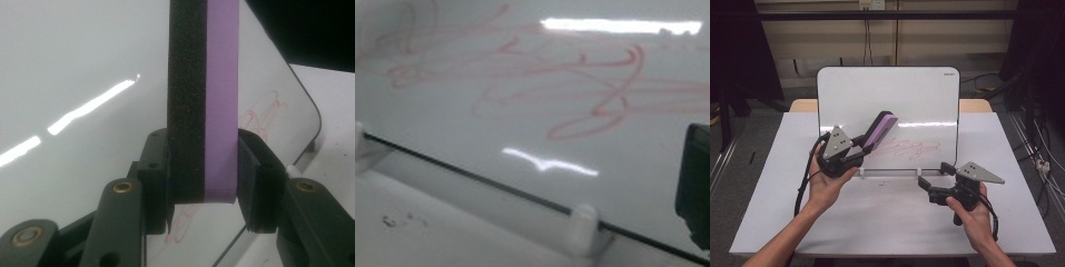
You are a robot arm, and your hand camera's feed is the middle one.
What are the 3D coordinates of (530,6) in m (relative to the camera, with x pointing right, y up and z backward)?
(-0.001, 0.067, -0.220)

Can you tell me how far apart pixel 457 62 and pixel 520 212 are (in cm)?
9.4

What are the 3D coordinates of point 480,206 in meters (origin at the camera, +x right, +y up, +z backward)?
(-0.031, -0.043, -0.247)

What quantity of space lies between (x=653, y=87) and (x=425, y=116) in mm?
131

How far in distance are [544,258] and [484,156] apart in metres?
0.060

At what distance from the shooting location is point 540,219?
234mm

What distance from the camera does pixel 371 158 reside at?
284 millimetres

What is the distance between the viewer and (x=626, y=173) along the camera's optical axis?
19.3cm

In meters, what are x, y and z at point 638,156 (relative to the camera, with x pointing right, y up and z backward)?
(0.045, -0.010, -0.191)

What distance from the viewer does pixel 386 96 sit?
0.870 feet

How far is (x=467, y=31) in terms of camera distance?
238 millimetres

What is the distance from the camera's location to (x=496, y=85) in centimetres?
22.7

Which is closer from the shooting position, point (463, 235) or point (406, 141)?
point (463, 235)

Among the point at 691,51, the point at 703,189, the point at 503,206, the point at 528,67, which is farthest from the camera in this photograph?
the point at 503,206

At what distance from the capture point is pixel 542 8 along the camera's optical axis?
21.7 centimetres

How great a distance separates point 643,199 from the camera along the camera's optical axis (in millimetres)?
189

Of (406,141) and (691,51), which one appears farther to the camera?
(406,141)

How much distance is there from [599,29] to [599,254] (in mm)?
109

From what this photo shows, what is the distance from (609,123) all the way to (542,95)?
37mm

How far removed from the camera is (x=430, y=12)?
252 mm

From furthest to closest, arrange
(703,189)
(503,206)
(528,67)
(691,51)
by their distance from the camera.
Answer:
(503,206) > (528,67) > (691,51) > (703,189)

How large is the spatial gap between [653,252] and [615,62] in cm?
9.2

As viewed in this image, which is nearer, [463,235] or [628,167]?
[628,167]
